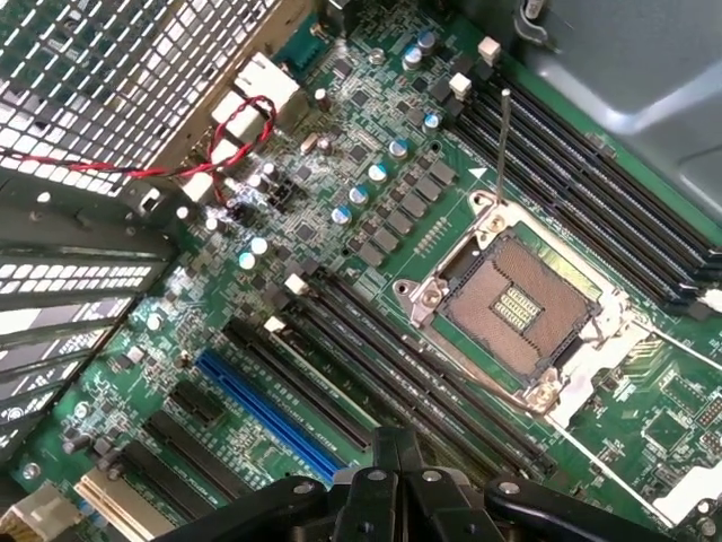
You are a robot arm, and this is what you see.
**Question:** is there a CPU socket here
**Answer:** yes

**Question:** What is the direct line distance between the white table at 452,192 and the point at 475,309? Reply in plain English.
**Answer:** I can't answer that: there isn't a white table in the photo.

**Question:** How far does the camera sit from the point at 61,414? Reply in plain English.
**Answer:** The depth of the point at 61,414 is 22 centimetres.

